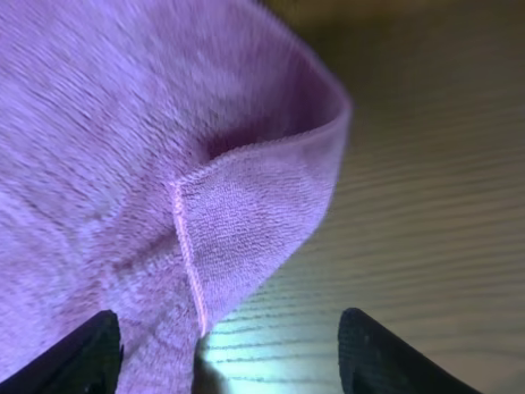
The along-axis distance from the fingertips to the purple cloth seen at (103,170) works out to 11.0 centimeters.
Taken left-right from the claw, the purple cloth is located 6.4 centimeters to the left.
